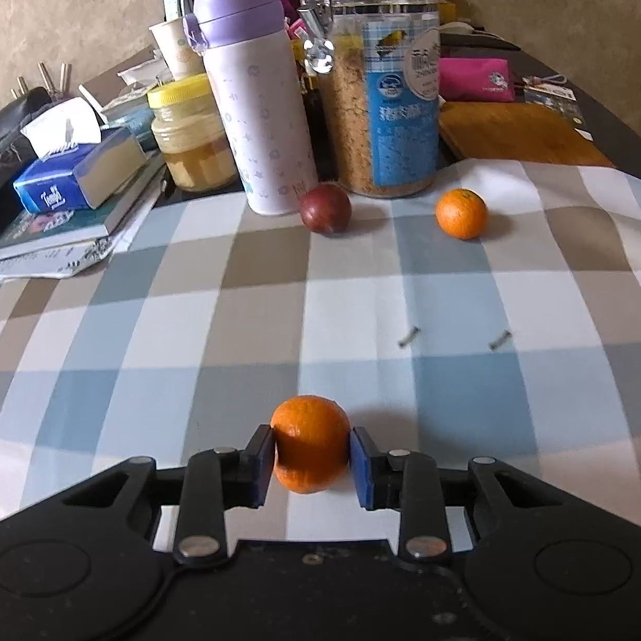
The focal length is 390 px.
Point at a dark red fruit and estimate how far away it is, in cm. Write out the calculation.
Position in the image: (326, 209)
Edges: (299, 209), (351, 209)
Size in the image = 351 - 299 = 52 px
Real size ~ 3.8 cm
Distance from the camera = focal length * real size / size in the image = 390 * 3.8 / 52 = 28.5 cm
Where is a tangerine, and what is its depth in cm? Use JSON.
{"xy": [310, 450], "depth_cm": 13.4}
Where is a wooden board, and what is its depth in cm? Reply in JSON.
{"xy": [513, 130], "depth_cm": 32.2}
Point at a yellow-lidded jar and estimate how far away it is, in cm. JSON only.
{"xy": [194, 135], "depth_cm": 30.1}
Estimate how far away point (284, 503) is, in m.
0.176
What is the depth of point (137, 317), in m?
0.268
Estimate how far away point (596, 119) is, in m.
0.375
